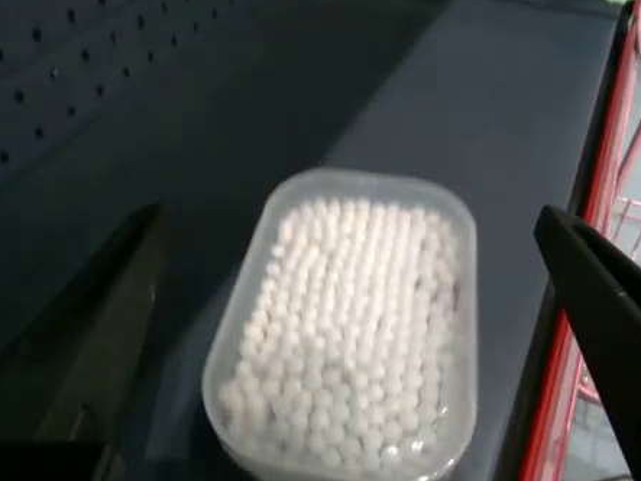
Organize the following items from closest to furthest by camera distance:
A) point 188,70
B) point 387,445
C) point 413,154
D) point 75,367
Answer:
point 75,367 → point 387,445 → point 413,154 → point 188,70

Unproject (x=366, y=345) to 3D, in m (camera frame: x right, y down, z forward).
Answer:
(0.012, 0.027, 0.124)

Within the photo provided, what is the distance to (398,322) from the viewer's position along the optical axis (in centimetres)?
13.1

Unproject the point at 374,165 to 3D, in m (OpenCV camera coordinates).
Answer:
(0.031, -0.043, 0.275)

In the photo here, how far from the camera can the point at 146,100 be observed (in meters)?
0.331

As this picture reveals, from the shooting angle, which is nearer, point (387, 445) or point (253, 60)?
point (387, 445)

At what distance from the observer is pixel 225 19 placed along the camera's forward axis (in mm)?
386

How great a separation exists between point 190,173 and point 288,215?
144mm

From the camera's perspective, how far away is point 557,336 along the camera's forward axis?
8.38 inches

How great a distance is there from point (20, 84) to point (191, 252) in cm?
13.3

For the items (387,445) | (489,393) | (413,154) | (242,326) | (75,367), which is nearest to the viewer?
(75,367)

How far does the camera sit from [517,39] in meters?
0.363

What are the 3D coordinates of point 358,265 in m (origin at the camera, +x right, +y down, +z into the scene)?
(0.011, 0.007, 0.139)

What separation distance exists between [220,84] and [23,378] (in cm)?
30.5

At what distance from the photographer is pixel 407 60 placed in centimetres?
35.6

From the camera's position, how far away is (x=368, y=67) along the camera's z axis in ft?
1.160

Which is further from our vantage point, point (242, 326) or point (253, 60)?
point (253, 60)

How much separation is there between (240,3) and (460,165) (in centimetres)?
24.9

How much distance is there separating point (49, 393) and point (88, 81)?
0.877 feet

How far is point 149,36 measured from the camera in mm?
322

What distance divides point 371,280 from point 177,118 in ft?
0.770

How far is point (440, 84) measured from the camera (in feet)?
1.076
